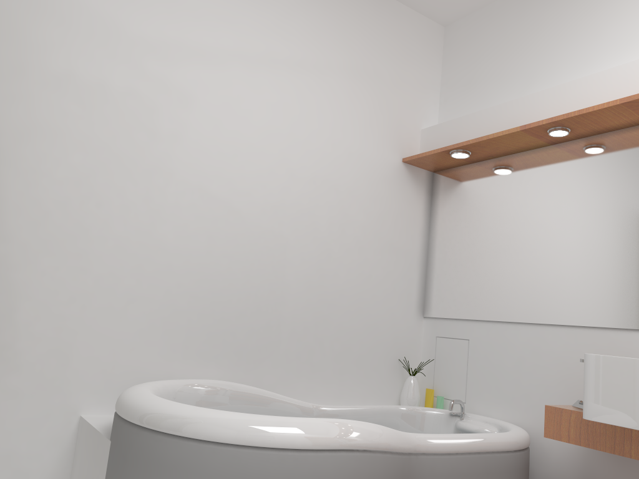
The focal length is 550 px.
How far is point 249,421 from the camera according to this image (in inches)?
61.3

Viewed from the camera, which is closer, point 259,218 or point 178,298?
point 178,298

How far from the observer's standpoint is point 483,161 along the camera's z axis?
3093 mm

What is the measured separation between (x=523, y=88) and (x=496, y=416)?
5.65ft

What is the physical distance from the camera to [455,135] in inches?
123

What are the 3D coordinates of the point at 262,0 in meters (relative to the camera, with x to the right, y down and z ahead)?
(-0.29, -1.20, 2.78)

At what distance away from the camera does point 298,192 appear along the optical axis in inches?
111

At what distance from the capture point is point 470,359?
9.68ft

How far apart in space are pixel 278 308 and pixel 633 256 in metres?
1.59

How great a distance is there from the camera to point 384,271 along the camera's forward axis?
3117mm

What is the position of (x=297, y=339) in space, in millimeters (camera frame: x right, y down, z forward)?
(-110, 499, 2758)

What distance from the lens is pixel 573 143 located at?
2.66m

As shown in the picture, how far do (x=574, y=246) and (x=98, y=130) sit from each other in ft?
7.11

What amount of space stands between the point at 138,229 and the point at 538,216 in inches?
74.7

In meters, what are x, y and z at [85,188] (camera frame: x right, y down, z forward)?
(-0.95, -0.21, 2.23)

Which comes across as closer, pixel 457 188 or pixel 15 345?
pixel 15 345

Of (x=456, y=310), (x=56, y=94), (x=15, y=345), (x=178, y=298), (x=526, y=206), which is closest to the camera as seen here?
(x=15, y=345)

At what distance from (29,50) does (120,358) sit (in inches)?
49.9

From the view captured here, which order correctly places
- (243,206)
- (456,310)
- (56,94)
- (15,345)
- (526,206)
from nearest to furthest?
(15,345) < (56,94) < (243,206) < (526,206) < (456,310)

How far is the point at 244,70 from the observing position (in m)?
2.70

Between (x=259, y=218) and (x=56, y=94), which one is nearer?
(x=56, y=94)

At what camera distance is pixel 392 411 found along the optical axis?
2.77 meters

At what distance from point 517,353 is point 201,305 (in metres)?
1.55
